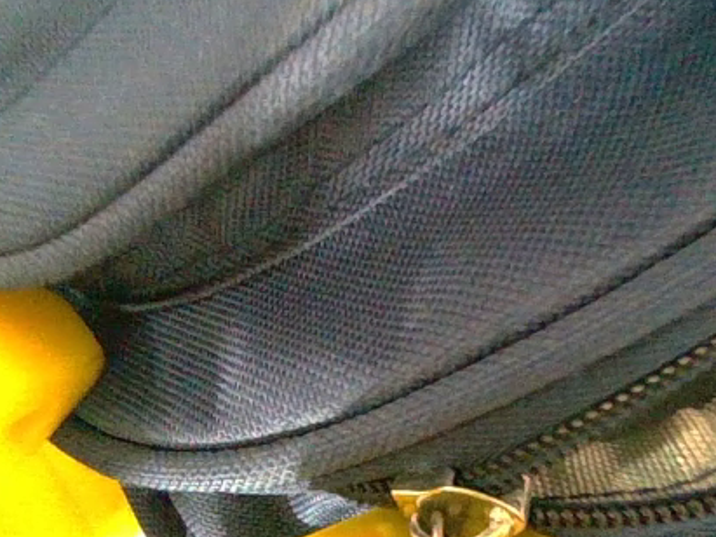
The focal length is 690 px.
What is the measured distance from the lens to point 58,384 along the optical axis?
8.7cm

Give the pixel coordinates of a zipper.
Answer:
[702,506]

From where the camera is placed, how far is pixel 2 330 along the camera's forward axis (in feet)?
0.284

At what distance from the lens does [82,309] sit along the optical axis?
0.097m

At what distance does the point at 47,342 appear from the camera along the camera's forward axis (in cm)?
8.9

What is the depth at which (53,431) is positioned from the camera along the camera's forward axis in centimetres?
9.0
